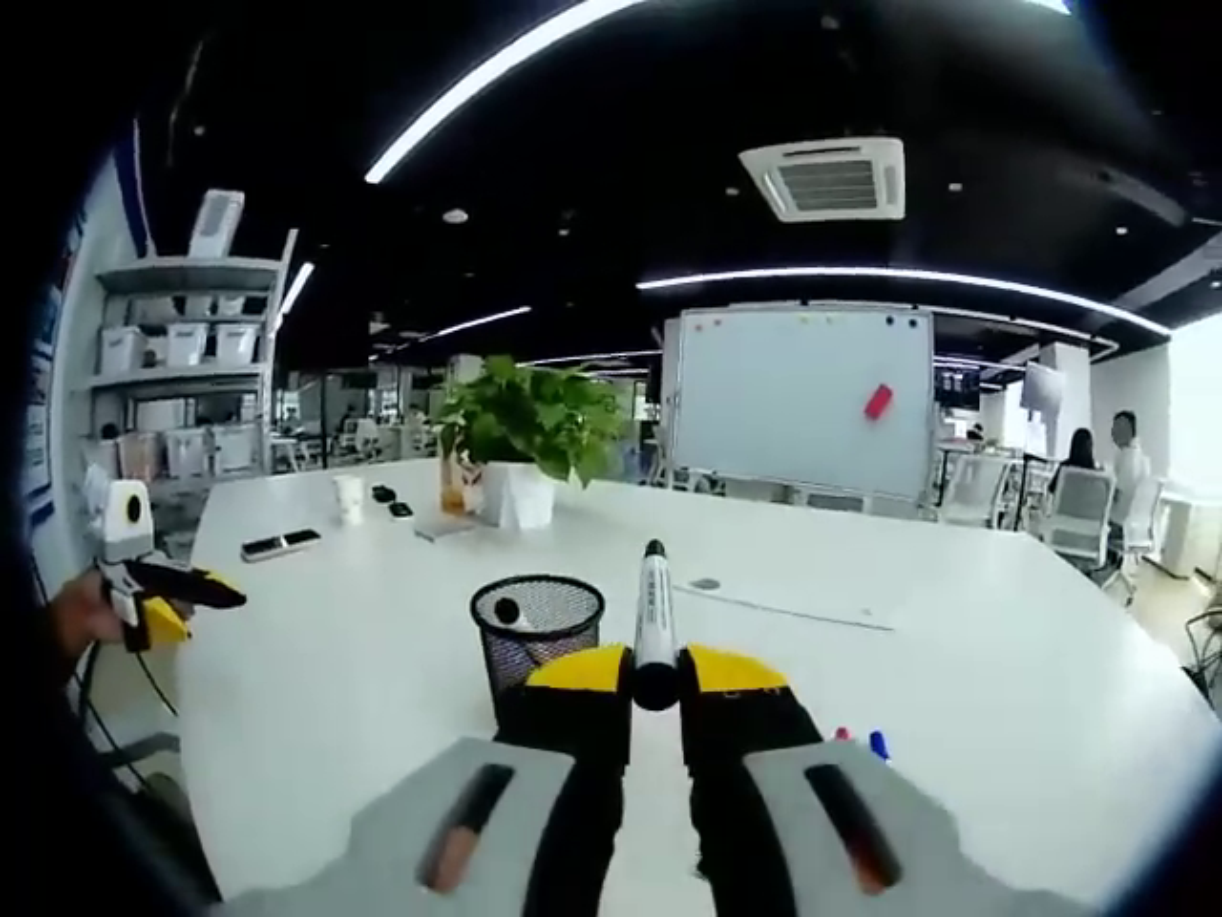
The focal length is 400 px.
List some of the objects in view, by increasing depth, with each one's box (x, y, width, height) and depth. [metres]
black mesh pen holder: [472, 575, 133, 132], 0.207 m
white paper cup: [332, 474, 33, 51], 0.651 m
green potted plant: [439, 355, 187, 174], 0.661 m
red whiteboard eraser: [865, 384, 29, 36], 1.061 m
whiteboard: [670, 304, 266, 197], 1.138 m

